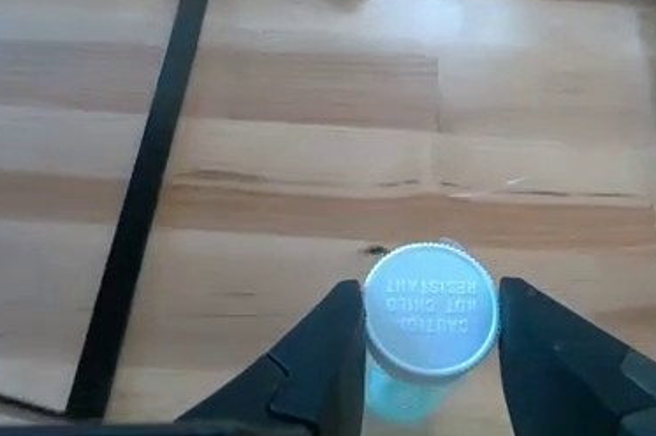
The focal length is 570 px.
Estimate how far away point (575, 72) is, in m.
0.228
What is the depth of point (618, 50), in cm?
23.4
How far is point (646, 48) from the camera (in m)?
0.236
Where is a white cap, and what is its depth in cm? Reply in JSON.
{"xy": [430, 285], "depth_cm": 10.7}
